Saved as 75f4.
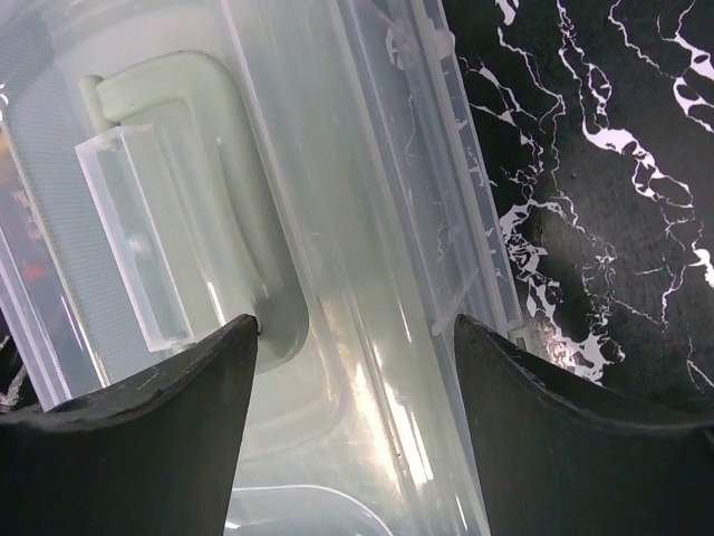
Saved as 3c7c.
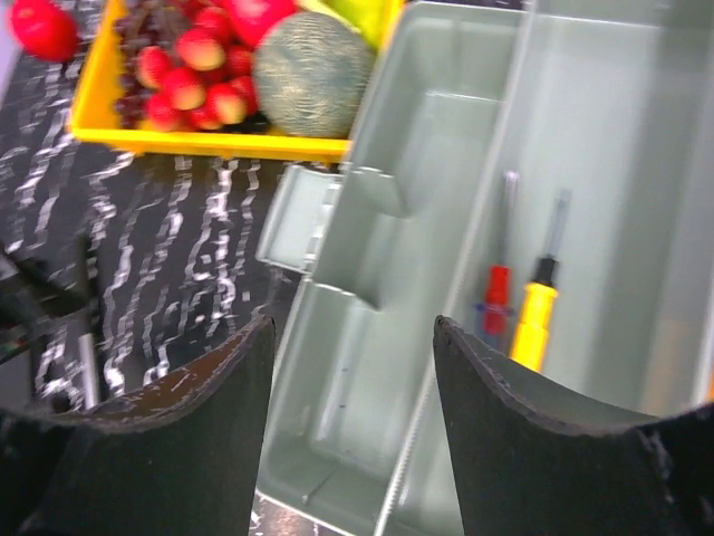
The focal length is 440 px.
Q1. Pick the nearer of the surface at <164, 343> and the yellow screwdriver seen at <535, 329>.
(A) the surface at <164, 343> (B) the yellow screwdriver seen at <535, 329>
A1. B

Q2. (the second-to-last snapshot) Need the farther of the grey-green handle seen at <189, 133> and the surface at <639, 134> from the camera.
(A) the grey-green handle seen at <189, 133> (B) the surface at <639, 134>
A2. B

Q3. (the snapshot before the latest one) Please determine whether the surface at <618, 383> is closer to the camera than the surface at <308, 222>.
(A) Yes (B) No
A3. B

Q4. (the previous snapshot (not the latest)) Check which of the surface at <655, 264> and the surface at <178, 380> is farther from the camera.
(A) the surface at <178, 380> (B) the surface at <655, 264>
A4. B

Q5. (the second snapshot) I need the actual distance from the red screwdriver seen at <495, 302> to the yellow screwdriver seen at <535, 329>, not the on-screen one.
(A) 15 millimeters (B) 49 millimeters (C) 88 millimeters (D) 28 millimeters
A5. D

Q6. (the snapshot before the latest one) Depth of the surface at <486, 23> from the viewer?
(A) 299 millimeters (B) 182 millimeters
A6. A

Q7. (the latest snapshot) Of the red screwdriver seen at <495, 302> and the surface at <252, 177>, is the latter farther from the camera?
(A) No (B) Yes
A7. B

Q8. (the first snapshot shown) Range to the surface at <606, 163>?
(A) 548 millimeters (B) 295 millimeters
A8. B

